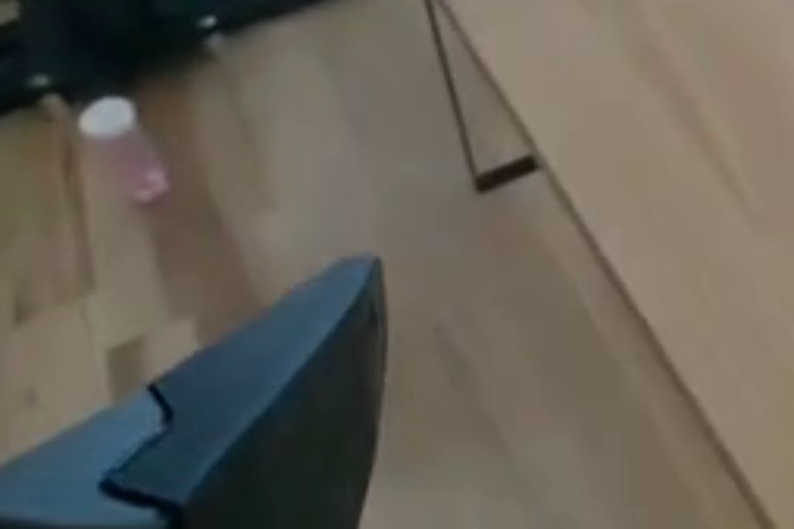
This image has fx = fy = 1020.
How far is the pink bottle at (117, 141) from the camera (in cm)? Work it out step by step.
Actual size ≈ 6.4 cm
Edge pixels: (97, 100), (148, 201)
Size in the image = √((148 - 97)² + (201 - 100)²) = 113 px
Distance from the camera = focal length × actual size / size in the image = 1020 × 6.4 / 113 = 57.8 cm
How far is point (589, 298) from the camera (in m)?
0.483
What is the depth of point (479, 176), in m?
0.545
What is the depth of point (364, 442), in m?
0.094
